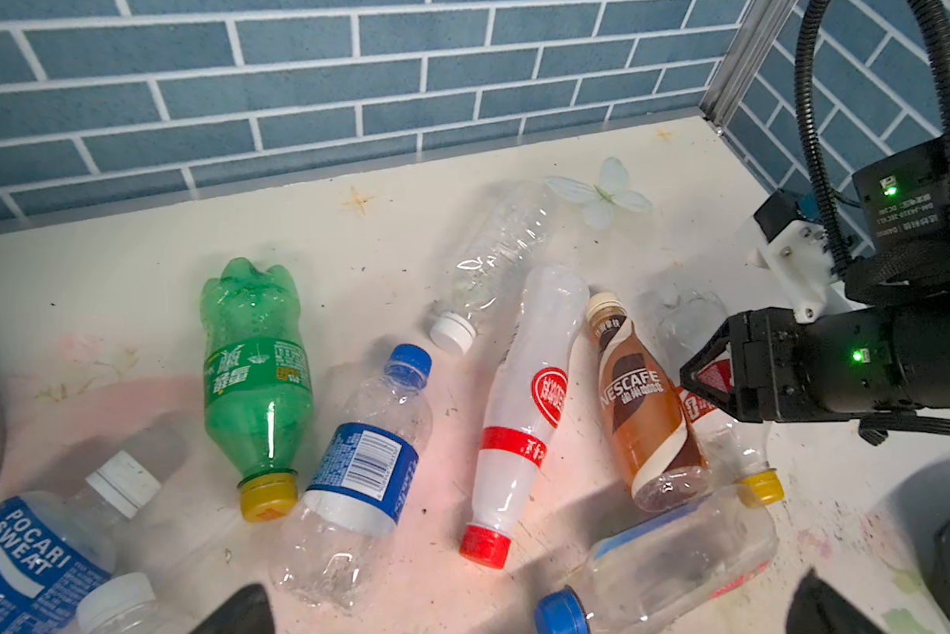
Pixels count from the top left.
Q1. Which border of the frame, left or right, lies furthest from the green bottle at pixel (259, 381)?
A: left
B: right
A1. B

Q2. Moving a pointer rightward across the image, is the white red-capped bottle at pixel (524, 410) reached after the green bottle at pixel (259, 381)?
A: yes
B: no
A2. A

